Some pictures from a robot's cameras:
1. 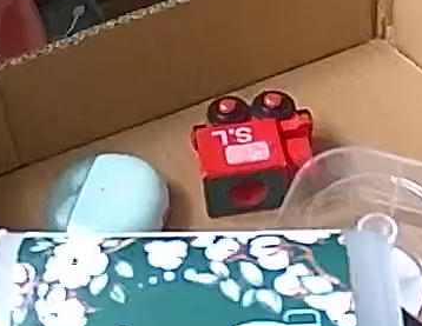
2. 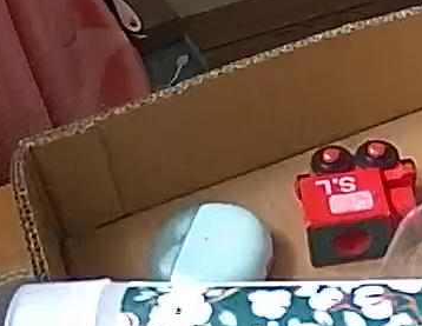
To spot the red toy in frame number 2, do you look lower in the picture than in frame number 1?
Yes.
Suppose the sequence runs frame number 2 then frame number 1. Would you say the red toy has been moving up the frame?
Yes.
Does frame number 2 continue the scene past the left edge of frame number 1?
Yes.
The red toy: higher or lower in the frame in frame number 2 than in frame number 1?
Lower.
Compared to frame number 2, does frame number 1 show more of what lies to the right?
Yes.
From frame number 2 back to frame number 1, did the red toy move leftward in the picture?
Yes.
